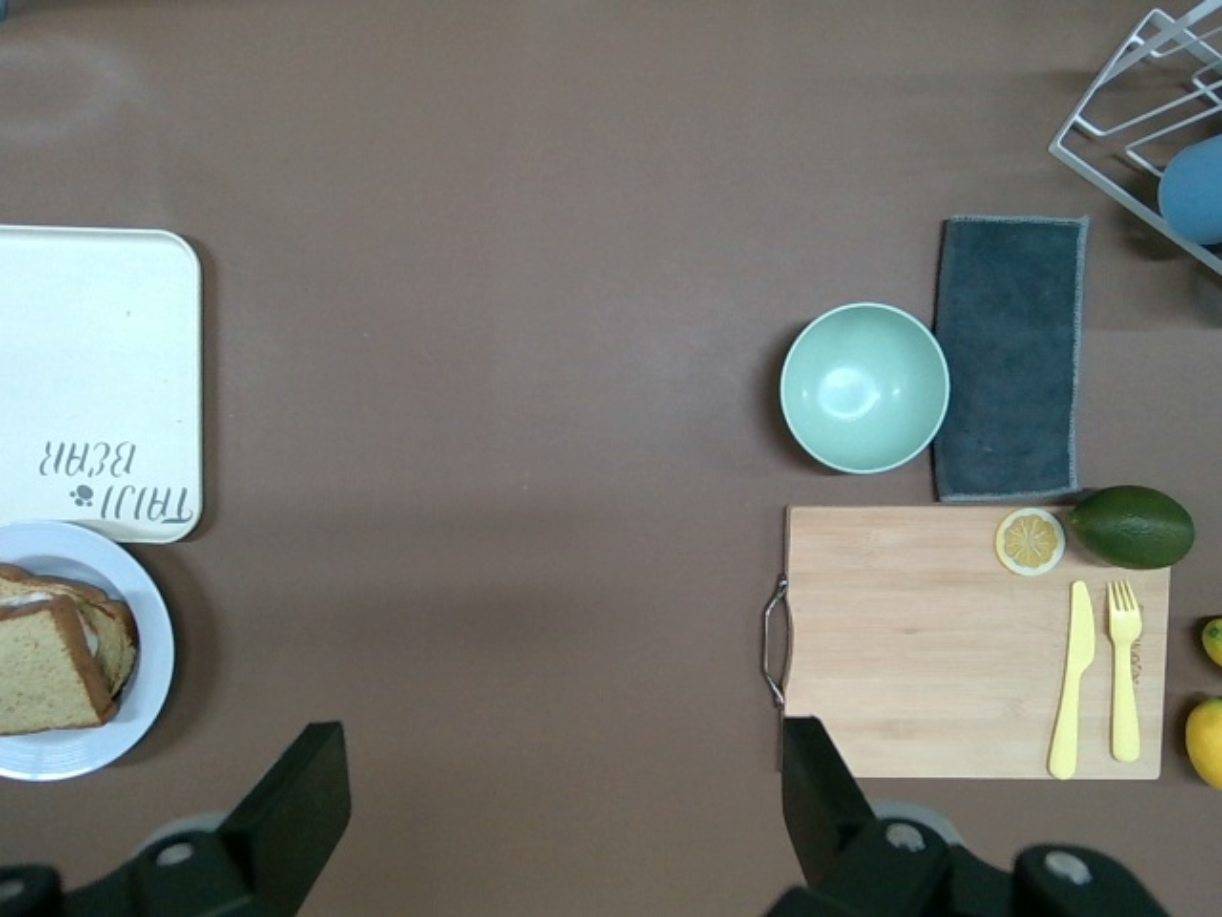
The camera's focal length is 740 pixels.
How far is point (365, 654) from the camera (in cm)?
64.1
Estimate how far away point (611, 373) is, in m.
0.625
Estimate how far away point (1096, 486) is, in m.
0.629
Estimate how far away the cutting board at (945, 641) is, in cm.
63.7
